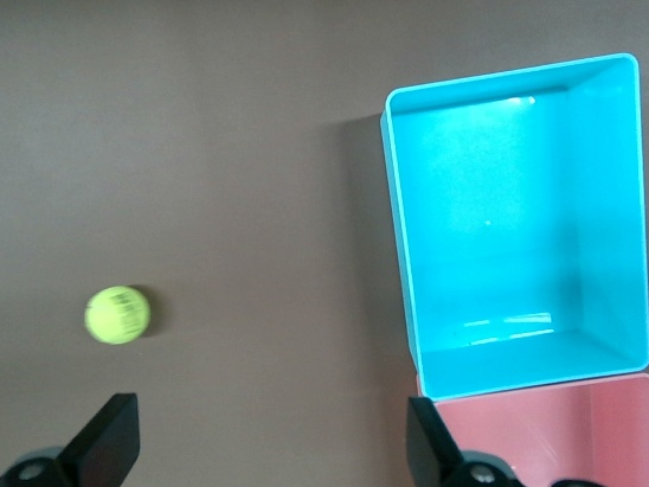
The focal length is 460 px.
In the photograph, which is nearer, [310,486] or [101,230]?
[101,230]

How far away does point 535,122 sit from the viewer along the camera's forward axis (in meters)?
0.539

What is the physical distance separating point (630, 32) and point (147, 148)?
57.1cm

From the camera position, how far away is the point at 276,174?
539 millimetres

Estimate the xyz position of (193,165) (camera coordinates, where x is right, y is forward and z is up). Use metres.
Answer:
(-0.155, 0.534, 0.092)

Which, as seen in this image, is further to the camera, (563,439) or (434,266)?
(563,439)

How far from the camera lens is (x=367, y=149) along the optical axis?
53.8cm

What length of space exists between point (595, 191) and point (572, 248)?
7.7cm

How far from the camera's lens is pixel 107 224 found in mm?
542

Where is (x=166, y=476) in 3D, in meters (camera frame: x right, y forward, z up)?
(-0.207, 0.591, -0.306)

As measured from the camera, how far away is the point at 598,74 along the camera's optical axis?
0.481 m

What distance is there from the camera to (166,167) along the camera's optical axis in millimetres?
534

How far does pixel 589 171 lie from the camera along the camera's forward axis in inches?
20.56

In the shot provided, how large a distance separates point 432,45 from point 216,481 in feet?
1.981

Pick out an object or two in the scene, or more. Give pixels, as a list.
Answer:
- blue bin (397,225)

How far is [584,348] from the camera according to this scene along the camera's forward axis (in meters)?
0.532

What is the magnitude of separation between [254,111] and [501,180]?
30.2 cm
